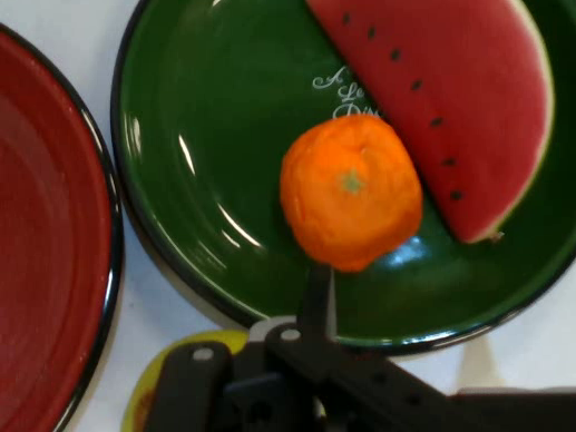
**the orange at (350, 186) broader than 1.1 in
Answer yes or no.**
Yes

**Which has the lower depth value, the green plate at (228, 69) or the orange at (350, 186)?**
The orange sits closer.

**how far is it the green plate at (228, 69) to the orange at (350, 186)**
That's roughly 9.8 cm.

